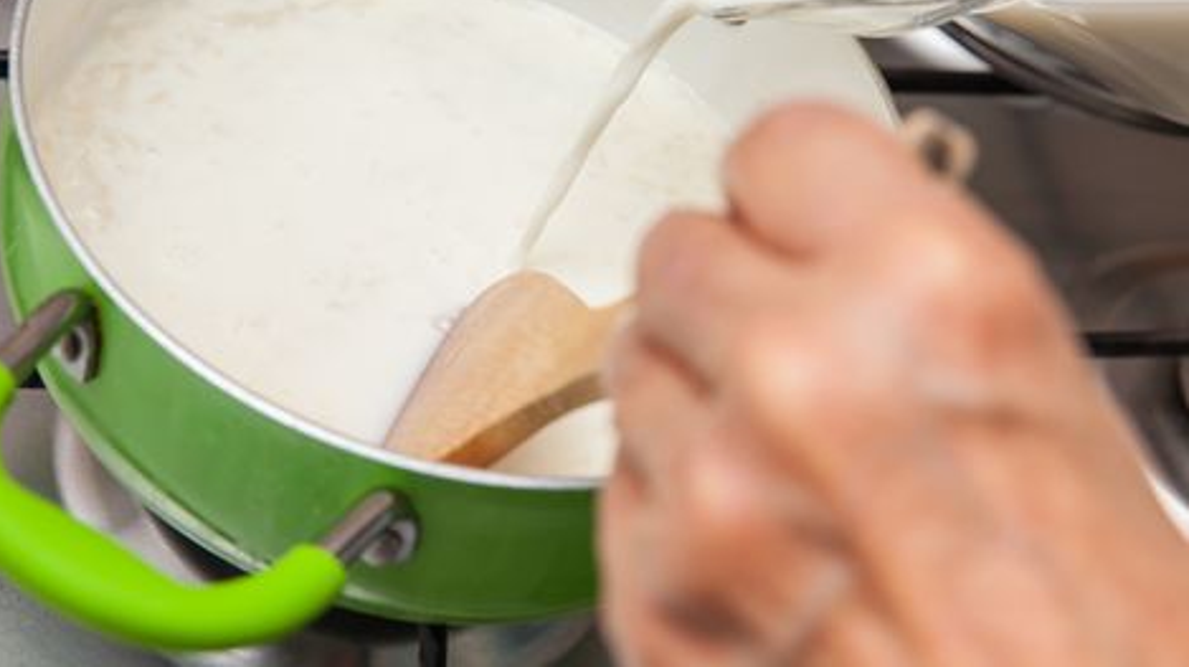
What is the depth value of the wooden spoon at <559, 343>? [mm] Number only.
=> 635
